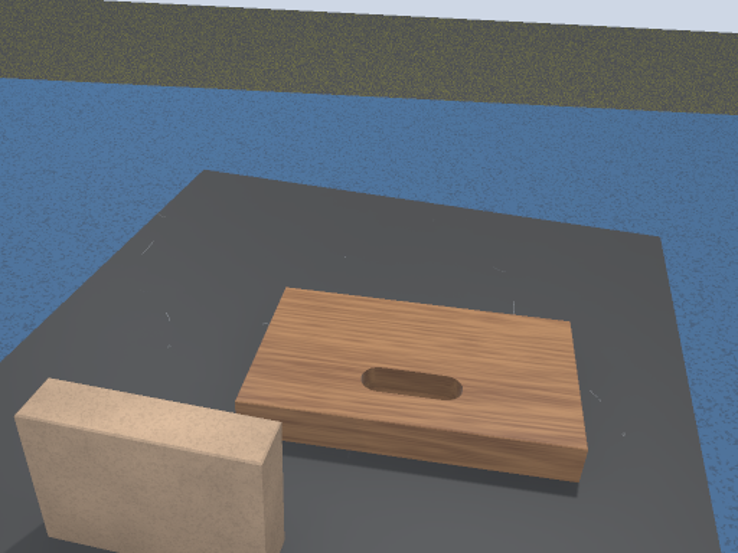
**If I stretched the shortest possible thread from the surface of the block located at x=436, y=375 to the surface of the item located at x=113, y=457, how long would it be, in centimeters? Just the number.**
6

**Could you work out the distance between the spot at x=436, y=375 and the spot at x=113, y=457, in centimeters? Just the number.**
18

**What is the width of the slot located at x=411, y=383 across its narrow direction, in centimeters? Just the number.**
2

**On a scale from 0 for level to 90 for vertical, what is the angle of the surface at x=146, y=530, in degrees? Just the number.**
90

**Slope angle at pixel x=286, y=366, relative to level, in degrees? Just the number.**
0

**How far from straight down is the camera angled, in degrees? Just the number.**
57

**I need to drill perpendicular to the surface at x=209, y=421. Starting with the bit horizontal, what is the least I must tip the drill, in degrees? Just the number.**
90

